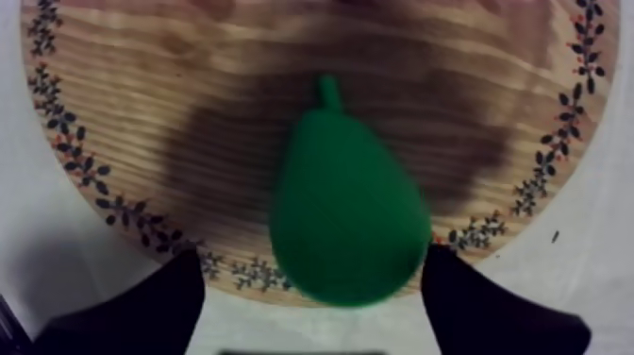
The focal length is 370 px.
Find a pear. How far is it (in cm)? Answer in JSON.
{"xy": [344, 208], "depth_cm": 12.6}
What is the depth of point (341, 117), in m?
0.141
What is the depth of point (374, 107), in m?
0.159
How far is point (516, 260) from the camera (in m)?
0.203
